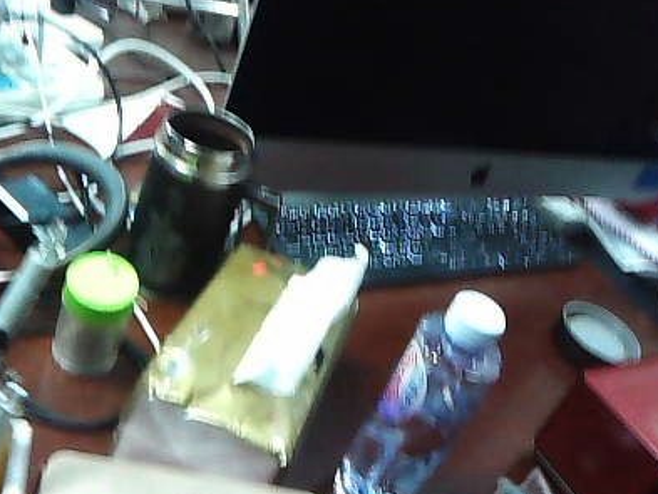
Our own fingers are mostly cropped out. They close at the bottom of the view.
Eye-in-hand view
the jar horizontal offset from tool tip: 115 mm left
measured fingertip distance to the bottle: 411 mm
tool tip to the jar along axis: 340 mm
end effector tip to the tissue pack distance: 401 mm
